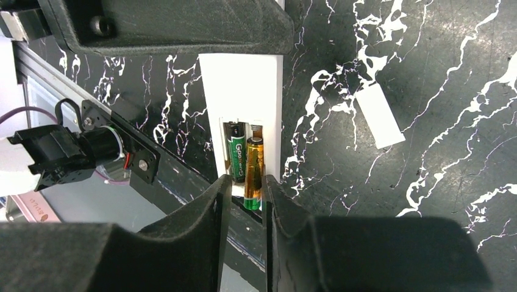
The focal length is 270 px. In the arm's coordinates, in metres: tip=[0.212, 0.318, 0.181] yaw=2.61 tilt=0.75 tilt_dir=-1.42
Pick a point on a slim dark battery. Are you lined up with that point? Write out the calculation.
Slim dark battery: at (236, 134)
Going straight down, the gripper lands at: (245, 179)
Error right in the picture ≈ 0.000 m
Error up in the picture ≈ 0.028 m
Picture right, in the arm's axes = (cos(yaw), sin(yaw)) = (cos(2.61), sin(2.61)) = (-0.862, 0.507)
Picture up, in the arm's axes = (-sin(yaw), cos(yaw)) = (-0.507, -0.862)
Move = error right × picture right + error up × picture up = 0.000 × (-0.862, 0.507) + 0.028 × (-0.507, -0.862) = (-0.014, -0.024) m
Goal = tip + move = (0.212, 0.318) + (-0.014, -0.024) = (0.198, 0.294) m
Length of the move = √((-0.014)² + (-0.024)²) = 0.028 m
Lined up (within 0.02 m)? 0.028 ≥ 0.02, so no
